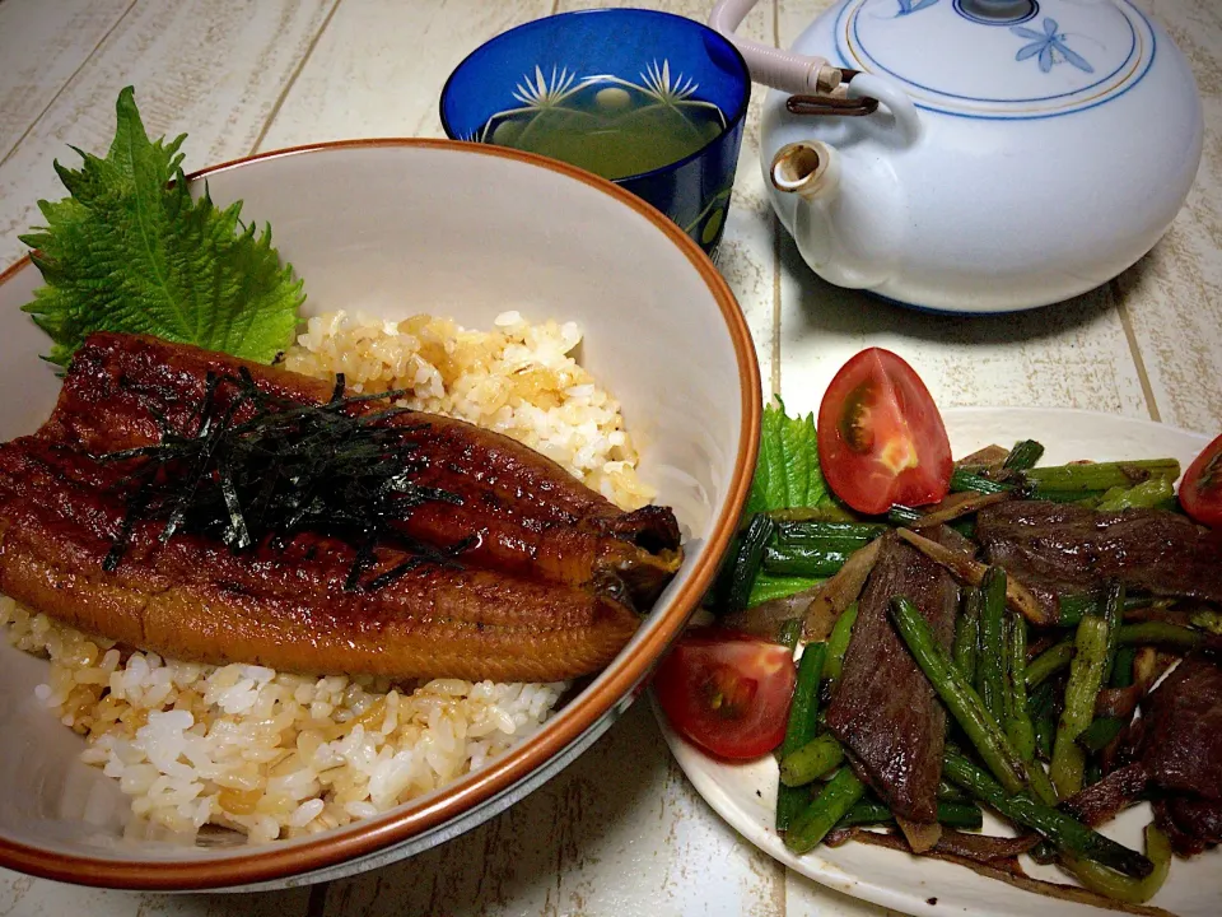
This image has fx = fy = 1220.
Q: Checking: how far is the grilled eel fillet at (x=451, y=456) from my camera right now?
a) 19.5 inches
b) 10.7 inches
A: b) 10.7 inches
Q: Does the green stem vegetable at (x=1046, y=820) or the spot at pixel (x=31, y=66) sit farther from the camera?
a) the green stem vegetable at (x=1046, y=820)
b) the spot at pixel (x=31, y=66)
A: b) the spot at pixel (x=31, y=66)
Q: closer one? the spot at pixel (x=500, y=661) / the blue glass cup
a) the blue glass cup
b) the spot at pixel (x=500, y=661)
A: b) the spot at pixel (x=500, y=661)
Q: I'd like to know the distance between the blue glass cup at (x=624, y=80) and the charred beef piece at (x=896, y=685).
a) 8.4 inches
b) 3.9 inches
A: a) 8.4 inches
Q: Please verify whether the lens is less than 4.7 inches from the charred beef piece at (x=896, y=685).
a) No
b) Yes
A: a) No
